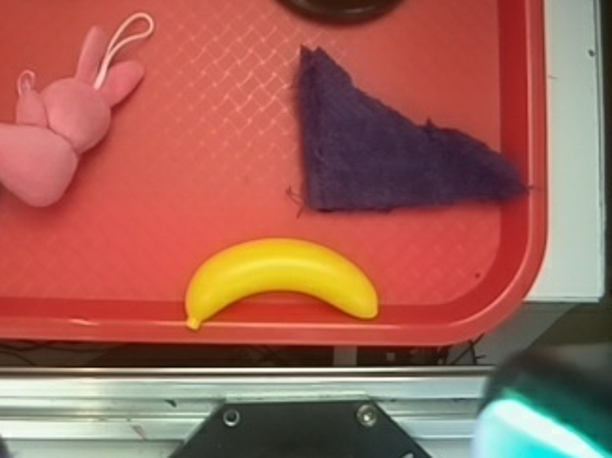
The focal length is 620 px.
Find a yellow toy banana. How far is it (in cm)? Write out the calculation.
Position in the image: (263, 265)
Edges: (188, 287), (364, 275)
Apparent span = √((364 - 188)² + (287 - 275)²) = 176 px
True span ≈ 8.2 cm
Depth = focal length × true span / apparent span = 620 × 8.2 / 176 = 28.9 cm
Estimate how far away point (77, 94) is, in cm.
28.3
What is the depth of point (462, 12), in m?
0.323
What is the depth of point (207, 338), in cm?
29.2
